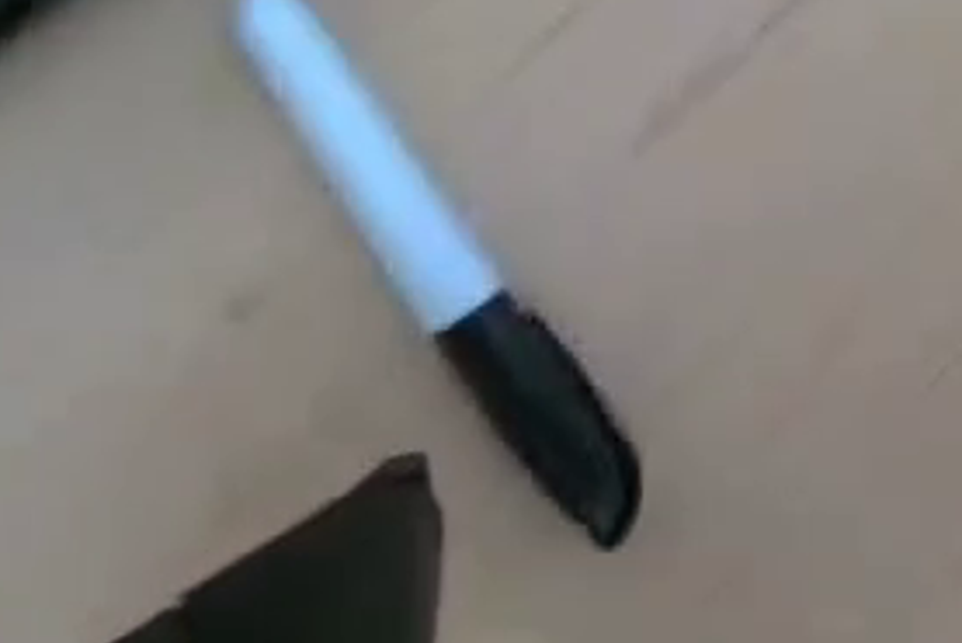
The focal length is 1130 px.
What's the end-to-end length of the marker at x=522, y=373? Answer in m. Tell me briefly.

The longest side of the marker at x=522, y=373 is approximately 0.09 meters.

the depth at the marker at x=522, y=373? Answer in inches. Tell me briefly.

Seen from the camera, the marker at x=522, y=373 lies at a depth of 6 inches.

